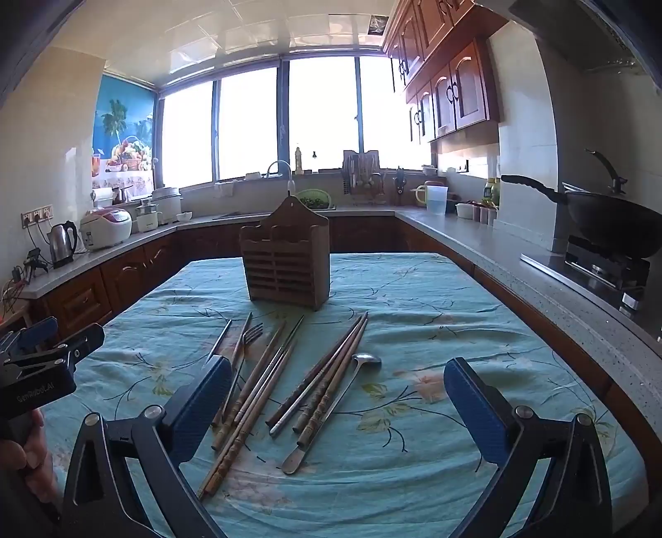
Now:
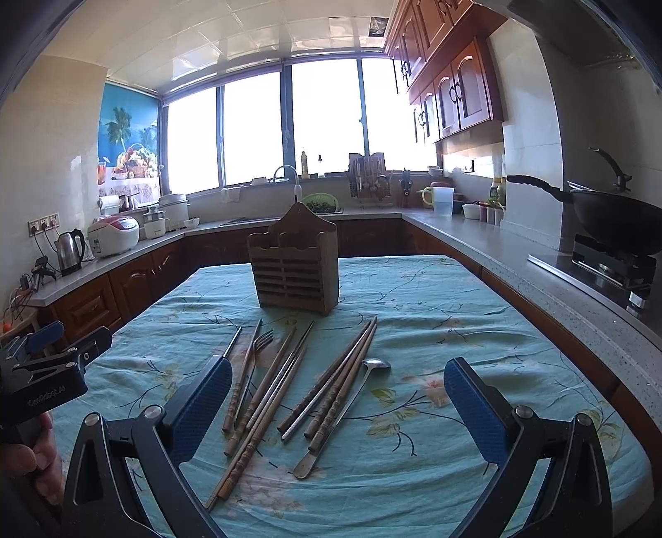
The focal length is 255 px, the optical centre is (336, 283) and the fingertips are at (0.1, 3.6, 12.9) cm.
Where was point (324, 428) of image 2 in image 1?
[313, 423]
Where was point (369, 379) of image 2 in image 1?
[359, 373]
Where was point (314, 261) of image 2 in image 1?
[305, 255]
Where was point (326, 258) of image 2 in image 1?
[317, 252]
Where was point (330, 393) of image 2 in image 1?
[320, 387]
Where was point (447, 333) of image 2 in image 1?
[438, 329]
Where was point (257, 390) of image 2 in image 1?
[246, 383]
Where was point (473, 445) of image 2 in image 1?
[468, 442]
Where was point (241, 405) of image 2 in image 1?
[229, 399]
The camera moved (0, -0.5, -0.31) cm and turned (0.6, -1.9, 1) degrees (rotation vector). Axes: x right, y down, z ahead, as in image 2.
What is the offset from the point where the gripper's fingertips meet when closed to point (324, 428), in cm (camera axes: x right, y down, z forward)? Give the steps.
Match in image 1: (313, 423)
Lens distortion: too large to triangulate
Depth by eye ≈ 19.0 cm
Right of the camera ≈ -1.0 cm
Down from the camera ≈ 12.3 cm
From the fingertips = (right, down, depth) − fingertips = (-1.0, 12.3, 19.0) − (0.1, 3.6, 12.9) = (-1.1, 8.7, 6.1) cm
Between the fingers? no
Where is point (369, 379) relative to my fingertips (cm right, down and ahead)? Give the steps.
Match in image 1: (359, 373)
Lens distortion: small
Without the rotation = (359, 373) rotated by (-0.6, 1.9, -1) degrees = (369, 376)
Shift in y = 376 − 379 = -3 px, too small to triangulate
Depth by eye ≈ 26.1 cm
Right of the camera ≈ 3.6 cm
Down from the camera ≈ 10.4 cm
From the fingertips = (right, down, depth) − fingertips = (3.6, 10.4, 26.1) − (0.1, 3.6, 12.9) = (3.5, 6.8, 13.2) cm
Between the fingers? no
